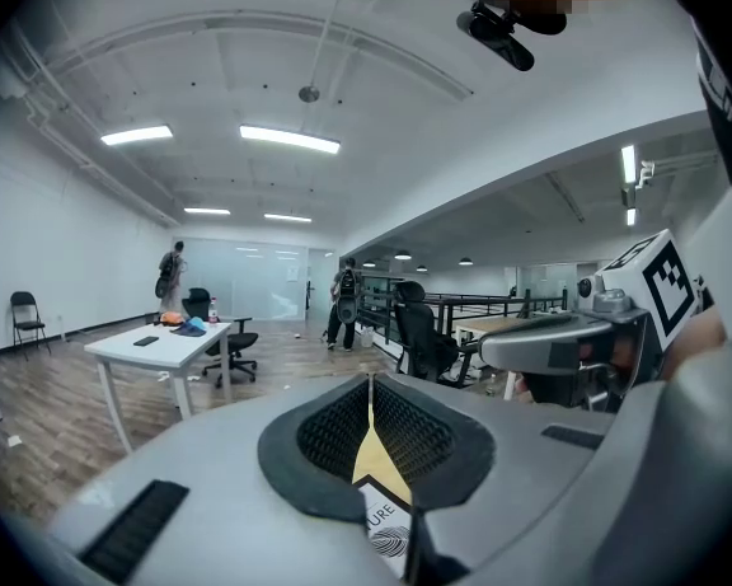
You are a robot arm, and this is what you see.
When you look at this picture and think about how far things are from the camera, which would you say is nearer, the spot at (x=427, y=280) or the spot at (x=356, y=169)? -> The spot at (x=356, y=169)
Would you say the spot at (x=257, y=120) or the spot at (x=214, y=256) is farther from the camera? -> The spot at (x=214, y=256)
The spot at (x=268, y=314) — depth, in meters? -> Approx. 5.56 m
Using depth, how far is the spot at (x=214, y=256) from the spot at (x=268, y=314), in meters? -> Approx. 2.47 m
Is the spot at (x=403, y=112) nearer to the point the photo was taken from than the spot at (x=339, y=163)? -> Yes
